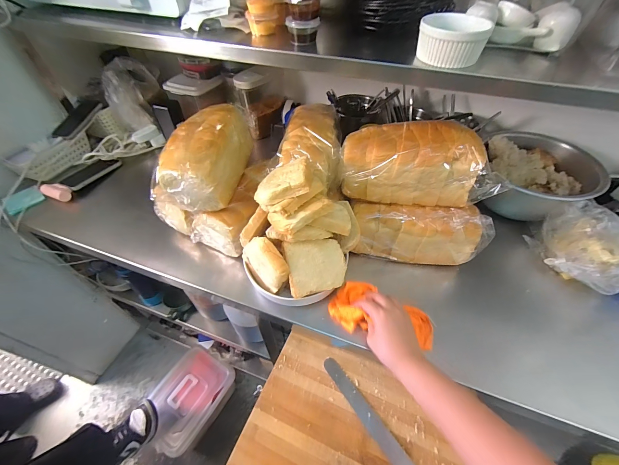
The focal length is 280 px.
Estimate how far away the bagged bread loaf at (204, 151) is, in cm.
53.3
